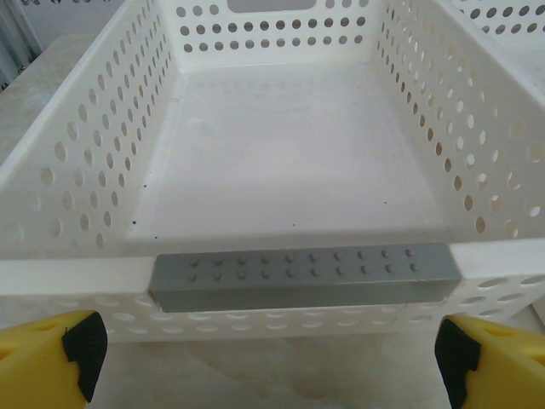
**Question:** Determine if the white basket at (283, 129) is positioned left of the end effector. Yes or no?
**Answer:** no

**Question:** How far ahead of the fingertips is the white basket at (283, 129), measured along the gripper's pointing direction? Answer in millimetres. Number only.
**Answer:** 189

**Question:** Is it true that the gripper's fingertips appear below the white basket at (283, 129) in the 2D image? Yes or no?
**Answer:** yes

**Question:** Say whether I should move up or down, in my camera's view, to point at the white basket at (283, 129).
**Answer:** up

